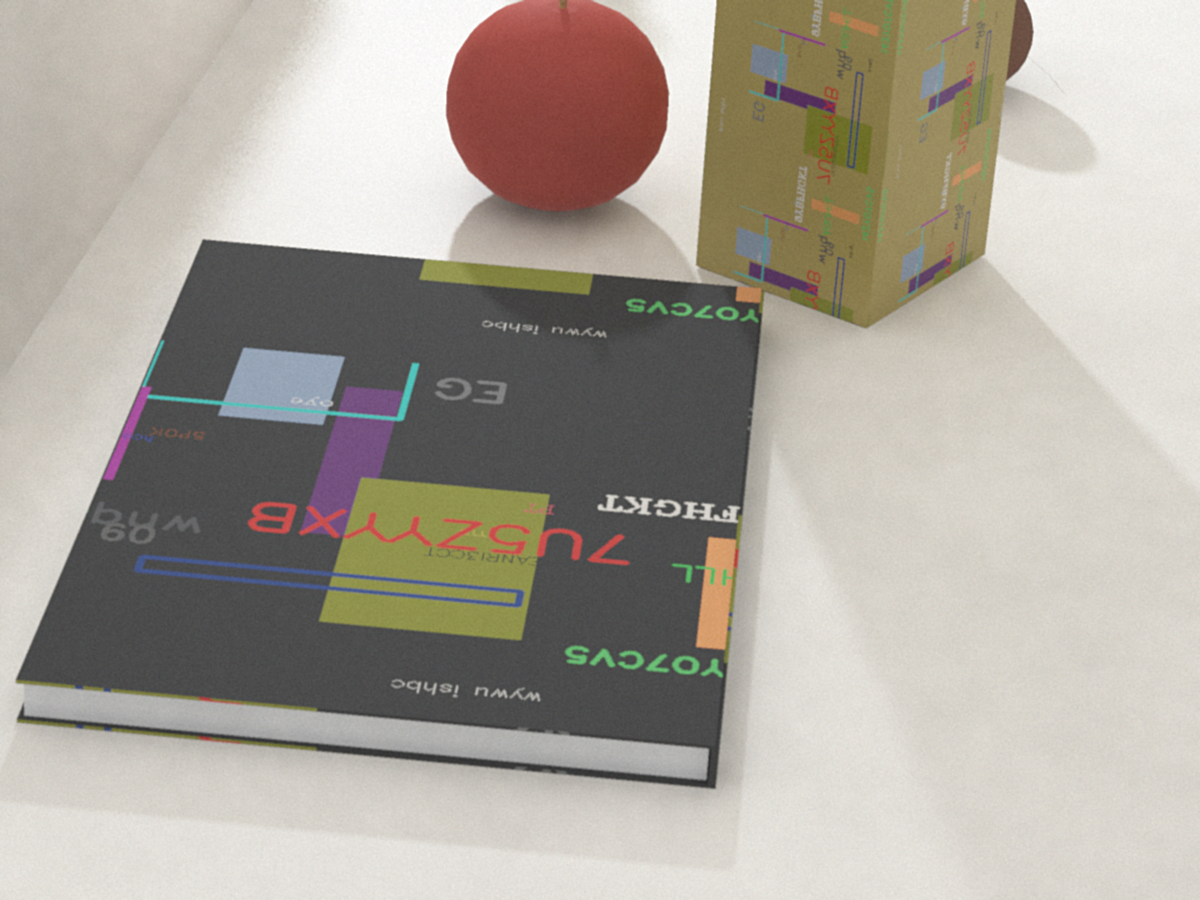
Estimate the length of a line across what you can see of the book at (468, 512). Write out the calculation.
Actual span ≈ 16.7 cm
Opposite edges: (101, 478), (739, 538)
Span in the image = √((739 − 101)² + (538 − 478)²) = 641 px
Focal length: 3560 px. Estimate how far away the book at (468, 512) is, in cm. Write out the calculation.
Depth = focal length × actual span / span in the image = 3560 × 16.7 / 641 = 92.7 cm
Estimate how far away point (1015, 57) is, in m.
1.21
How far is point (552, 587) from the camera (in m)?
0.90
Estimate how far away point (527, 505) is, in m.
0.93
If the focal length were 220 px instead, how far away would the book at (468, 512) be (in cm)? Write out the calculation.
Depth = focal length × actual span / span in the image = 220 × 16.7 / 641 = 5.7 cm
